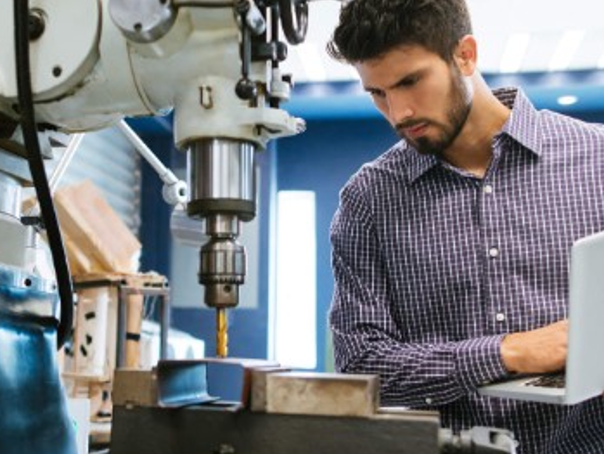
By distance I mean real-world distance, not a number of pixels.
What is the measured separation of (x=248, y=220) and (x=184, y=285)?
4.54 metres

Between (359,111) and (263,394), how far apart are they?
4722mm

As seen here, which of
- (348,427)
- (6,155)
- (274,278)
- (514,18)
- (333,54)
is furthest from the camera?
(274,278)

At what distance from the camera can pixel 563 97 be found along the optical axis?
16.3 feet

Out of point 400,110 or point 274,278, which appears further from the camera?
point 274,278

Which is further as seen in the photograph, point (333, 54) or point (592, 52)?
point (592, 52)

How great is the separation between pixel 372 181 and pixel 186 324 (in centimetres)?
426

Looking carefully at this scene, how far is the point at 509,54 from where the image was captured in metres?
4.48

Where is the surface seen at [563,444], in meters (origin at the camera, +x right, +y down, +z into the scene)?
(0.39, 0.33, 1.25)

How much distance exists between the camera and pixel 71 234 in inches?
104

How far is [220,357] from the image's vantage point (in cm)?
80

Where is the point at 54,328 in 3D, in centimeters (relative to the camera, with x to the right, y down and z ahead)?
(-30, 12, 95)

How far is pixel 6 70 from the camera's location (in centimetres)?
79

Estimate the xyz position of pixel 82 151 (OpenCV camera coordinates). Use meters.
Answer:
(-1.19, -0.41, 4.22)

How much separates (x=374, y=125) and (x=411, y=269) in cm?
427

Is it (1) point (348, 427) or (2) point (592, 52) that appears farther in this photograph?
(2) point (592, 52)

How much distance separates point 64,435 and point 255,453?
32 centimetres

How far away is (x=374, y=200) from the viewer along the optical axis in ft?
4.65

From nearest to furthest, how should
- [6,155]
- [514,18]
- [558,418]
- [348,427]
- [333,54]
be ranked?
[348,427] < [6,155] < [558,418] < [333,54] < [514,18]

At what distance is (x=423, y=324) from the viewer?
1.36 m

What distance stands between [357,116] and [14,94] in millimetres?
4768

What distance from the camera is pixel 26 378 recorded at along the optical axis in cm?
85

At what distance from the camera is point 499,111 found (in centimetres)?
143
